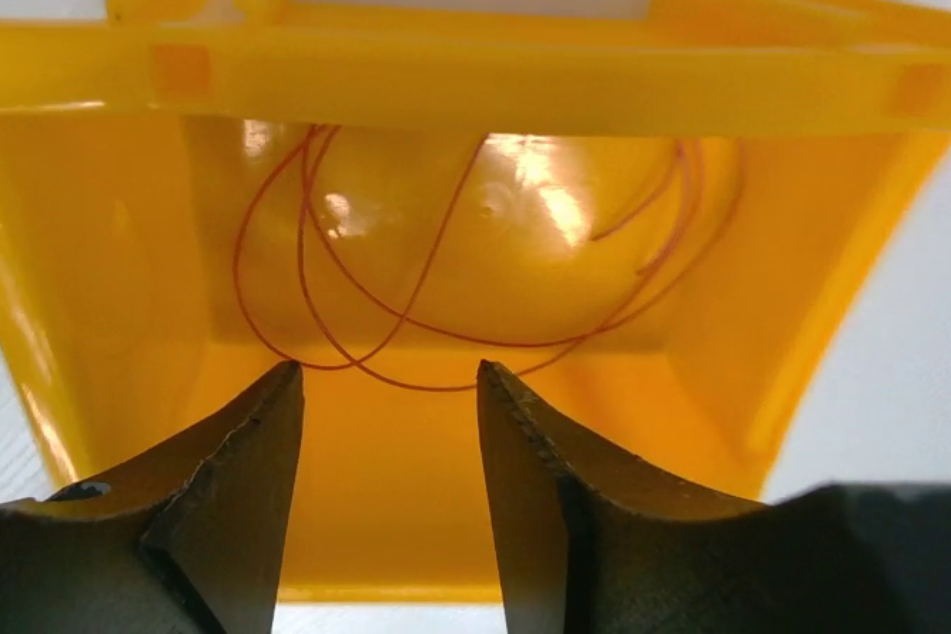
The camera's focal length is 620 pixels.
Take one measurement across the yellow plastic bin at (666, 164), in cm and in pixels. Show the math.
Real size ~ 13.3 cm
Opposite edges: (420, 599), (438, 12)
Size in pixels = sqrt((438 - 420)**2 + (599 - 12)**2) = 587 px
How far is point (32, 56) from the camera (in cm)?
7.0
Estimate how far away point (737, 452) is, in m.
0.164
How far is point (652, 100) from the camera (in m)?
0.075
